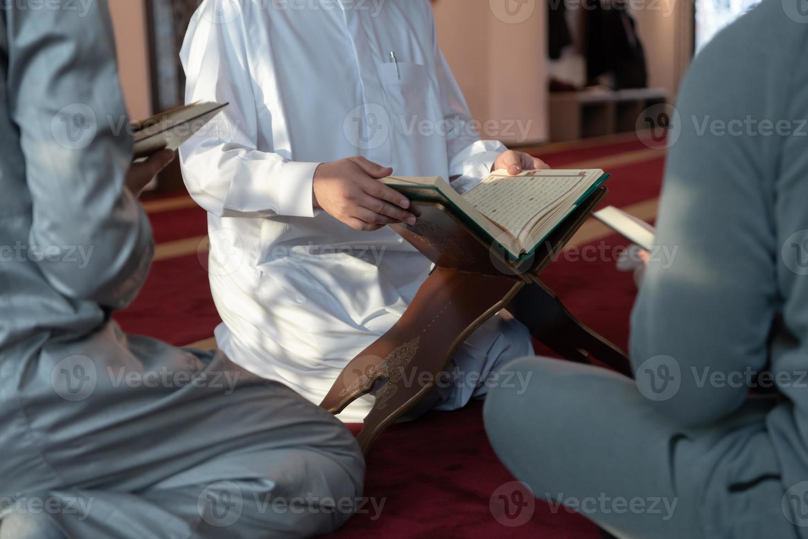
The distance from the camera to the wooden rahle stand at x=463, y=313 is 64 inches.
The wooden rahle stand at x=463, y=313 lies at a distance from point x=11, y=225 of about 25 inches.
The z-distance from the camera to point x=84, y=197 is 45 inches.
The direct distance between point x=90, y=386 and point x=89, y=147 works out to 9 inches.
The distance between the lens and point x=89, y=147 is 45 inches.
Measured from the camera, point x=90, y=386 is 48 inches away.
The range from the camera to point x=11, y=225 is 46 inches.
